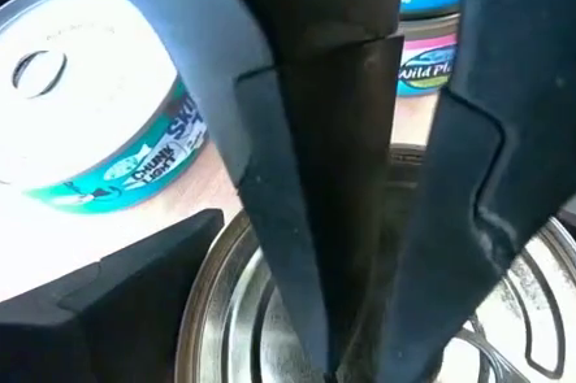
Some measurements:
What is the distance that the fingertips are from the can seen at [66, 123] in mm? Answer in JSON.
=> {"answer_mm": 105}
